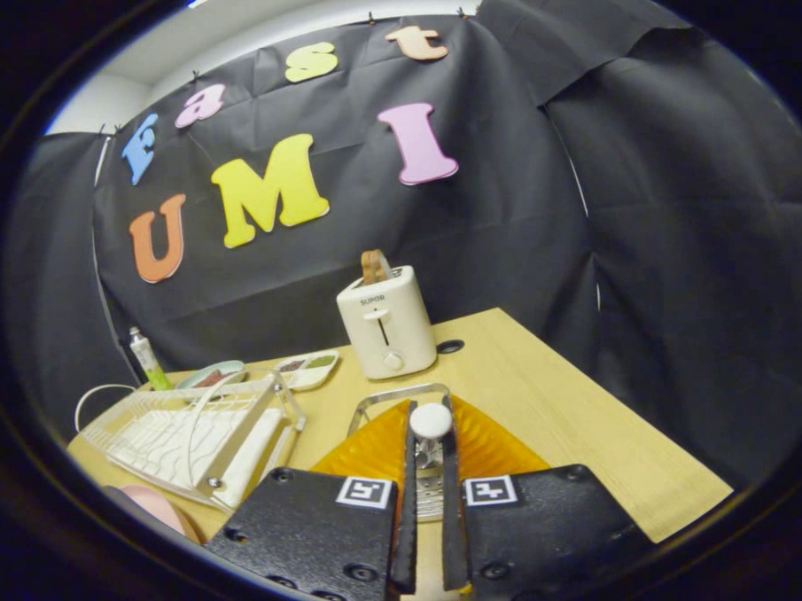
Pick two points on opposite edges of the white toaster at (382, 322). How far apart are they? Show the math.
True span ~ 12.2 cm
Endpoints: (348, 334), (425, 309)
Span in the image = sqrt((425 - 348)**2 + (334 - 309)**2) = 81 px
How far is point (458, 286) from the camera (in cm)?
75.0
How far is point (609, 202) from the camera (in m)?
0.601
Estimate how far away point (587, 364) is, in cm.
80.2
